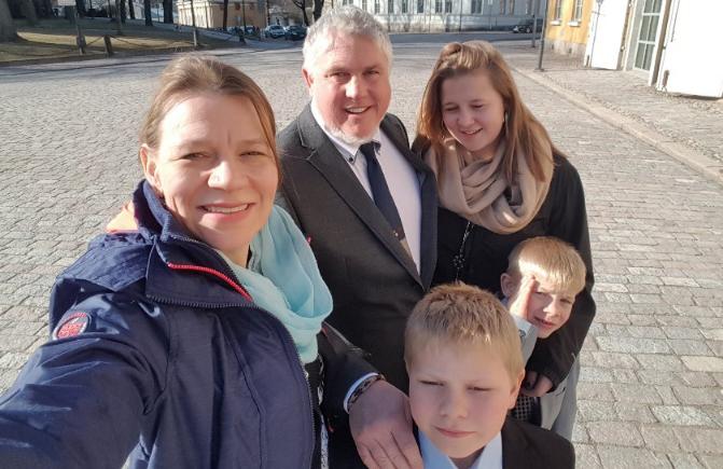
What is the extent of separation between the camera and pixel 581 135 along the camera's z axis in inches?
399

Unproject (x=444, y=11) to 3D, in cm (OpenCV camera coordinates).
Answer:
(992, -2666, 6184)

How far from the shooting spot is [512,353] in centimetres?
148

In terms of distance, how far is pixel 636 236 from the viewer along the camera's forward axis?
18.8 feet

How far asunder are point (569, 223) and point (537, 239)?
0.78 ft

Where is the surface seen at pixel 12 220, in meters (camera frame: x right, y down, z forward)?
(-4.18, -0.17, 6.19)

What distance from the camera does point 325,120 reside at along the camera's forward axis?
82.0 inches

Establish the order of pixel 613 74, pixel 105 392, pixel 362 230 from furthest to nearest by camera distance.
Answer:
pixel 613 74
pixel 362 230
pixel 105 392

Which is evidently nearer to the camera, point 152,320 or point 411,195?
point 152,320

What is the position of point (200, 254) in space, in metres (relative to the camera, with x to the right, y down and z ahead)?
(-0.37, 0.05, 1.18)

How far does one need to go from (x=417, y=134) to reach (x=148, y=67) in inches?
932

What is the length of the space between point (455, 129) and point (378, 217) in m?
0.54

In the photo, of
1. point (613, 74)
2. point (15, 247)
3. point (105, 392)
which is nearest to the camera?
point (105, 392)

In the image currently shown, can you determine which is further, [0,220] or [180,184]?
[0,220]

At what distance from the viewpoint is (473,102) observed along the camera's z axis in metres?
2.13

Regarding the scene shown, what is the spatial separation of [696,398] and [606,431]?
75 centimetres

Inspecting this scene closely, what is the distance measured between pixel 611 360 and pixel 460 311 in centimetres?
268

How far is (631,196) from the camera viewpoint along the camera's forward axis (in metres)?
6.93

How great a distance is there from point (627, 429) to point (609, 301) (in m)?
1.67

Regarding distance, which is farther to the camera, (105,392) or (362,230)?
(362,230)

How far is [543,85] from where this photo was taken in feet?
53.5

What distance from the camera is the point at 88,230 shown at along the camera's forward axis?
5.90m

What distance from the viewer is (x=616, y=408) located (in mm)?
3156
